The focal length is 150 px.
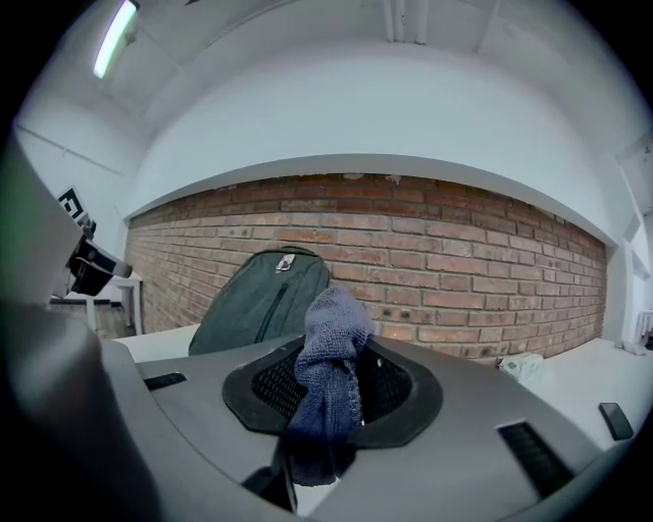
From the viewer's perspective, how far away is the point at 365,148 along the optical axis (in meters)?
0.384

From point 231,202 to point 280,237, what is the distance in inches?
14.62

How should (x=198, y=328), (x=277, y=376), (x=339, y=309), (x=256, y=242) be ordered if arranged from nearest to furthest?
(x=277, y=376), (x=339, y=309), (x=198, y=328), (x=256, y=242)

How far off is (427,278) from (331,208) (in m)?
0.402

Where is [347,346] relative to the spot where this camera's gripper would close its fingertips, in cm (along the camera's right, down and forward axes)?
(1.5, -0.7, -3.0)

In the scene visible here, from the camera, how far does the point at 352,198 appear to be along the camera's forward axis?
1.731ft

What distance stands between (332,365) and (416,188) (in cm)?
59.0

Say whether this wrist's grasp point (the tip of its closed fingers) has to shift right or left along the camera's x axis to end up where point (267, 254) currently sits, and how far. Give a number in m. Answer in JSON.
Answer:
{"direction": "left", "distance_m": 0.214}

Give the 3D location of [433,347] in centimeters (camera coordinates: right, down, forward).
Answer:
(32.1, 28.2, 40.9)

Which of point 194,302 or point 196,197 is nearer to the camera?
point 194,302

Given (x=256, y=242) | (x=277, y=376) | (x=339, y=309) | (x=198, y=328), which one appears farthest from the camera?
(x=256, y=242)

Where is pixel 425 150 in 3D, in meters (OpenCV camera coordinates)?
(0.262, -0.310, 0.346)

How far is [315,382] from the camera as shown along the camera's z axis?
0.074 meters

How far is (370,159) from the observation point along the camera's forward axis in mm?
408

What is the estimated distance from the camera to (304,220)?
0.558 metres

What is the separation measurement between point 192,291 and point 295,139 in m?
0.888

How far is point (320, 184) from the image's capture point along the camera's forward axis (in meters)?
0.561

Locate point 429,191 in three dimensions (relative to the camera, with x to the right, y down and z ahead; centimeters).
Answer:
(33.7, -24.3, 47.0)

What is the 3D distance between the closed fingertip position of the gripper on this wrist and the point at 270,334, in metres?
0.231

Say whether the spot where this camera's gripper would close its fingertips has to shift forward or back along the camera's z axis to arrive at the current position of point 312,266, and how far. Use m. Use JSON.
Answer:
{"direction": "forward", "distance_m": 0.314}

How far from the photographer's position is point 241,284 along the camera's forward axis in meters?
0.390

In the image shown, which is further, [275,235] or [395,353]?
[275,235]

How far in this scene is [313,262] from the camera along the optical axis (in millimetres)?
432

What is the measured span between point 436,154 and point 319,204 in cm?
41.2

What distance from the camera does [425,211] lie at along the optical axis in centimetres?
46.7

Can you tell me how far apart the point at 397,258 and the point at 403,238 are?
0.231ft

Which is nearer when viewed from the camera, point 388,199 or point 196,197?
point 388,199
